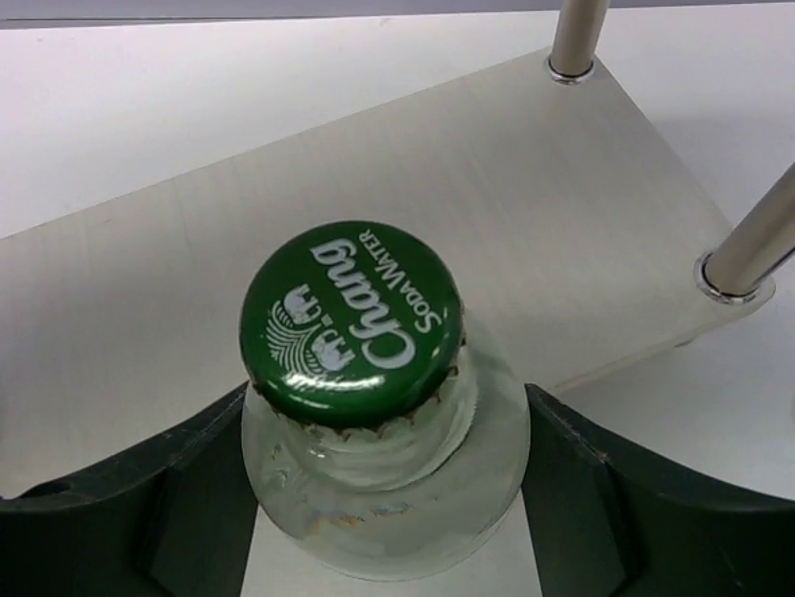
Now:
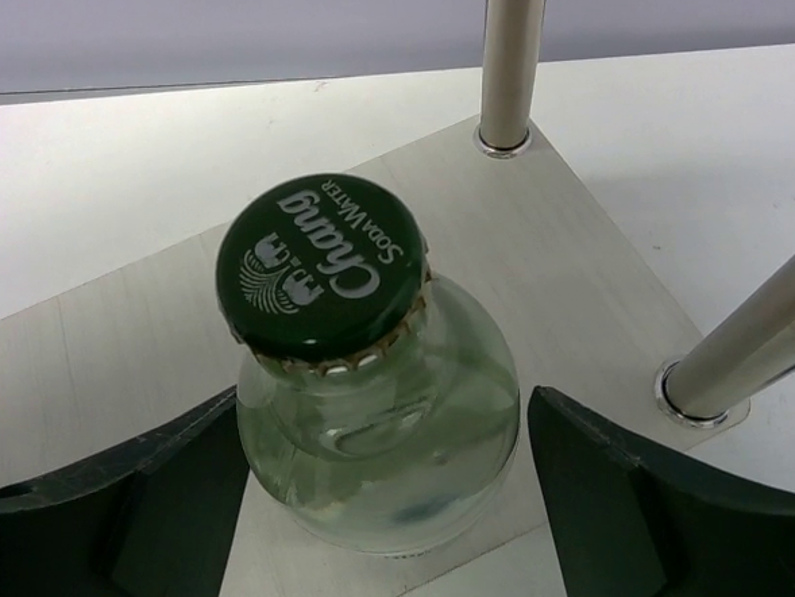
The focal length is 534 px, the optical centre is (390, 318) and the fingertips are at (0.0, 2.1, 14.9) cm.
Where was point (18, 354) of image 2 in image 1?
[142, 224]
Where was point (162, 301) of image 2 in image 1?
[268, 186]
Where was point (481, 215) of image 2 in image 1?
[549, 129]
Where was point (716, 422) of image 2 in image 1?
[745, 299]
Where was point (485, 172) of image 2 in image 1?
[552, 95]
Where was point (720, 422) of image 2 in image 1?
[749, 299]
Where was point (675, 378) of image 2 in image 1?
[712, 264]
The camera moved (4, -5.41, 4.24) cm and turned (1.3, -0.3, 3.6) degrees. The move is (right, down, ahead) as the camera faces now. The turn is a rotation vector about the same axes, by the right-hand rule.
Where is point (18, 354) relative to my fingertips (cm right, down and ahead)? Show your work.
In image 1: (142, 224)
Lens distortion: small
Corrected for the turn = (142, 224) rotated by (-1.3, 0.3, -3.6) degrees = (141, 252)
Parallax in x = 141 - 18 = 123 px
Pixels from centre = 141 - 390 = -249 px
Depth = (focal length * move right - pixels from centre * move ahead) / parallax = (534 * 4 - (-249) * 4.24) / 123 = (2136 - (-1055.76)) / 123 = 3191.76 / 123 = 25.9 cm
Right of the camera: about -18.3 cm
Down from the camera: about 1.8 cm
Offset = (right, down, depth) - fingertips = (-18.3, 1.8, 25.9) - (0.0, 2.1, 14.9) = (-18.3, -0.3, 11.0) cm
Between the fingers? no
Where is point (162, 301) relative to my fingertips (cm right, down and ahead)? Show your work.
In image 1: (268, 186)
Lens distortion: small
Corrected for the turn = (268, 186) rotated by (-1.3, 0.3, -3.6) degrees = (264, 207)
Parallax in x = 264 - 162 = 102 px
Pixels from centre = 264 - 390 = -126 px
Depth = (focal length * move right - pixels from centre * move ahead) / parallax = (534 * 4 - (-126) * 4.24) / 102 = (2136 - (-534.24)) / 102 = 2670.24 / 102 = 26.2 cm
Right of the camera = (x - centre x) * depth / focal length = (162 - 390) * 26.2 / 534 = -11.2 cm
Down from the camera = (y - centre y) * depth / focal length = (301 - 318) * 26.2 / 534 = -0.8 cm
Offset = (right, down, depth) - fingertips = (-11.2, -0.8, 26.2) - (0.0, 2.1, 14.9) = (-11.2, -2.9, 11.3) cm
Between the fingers? no
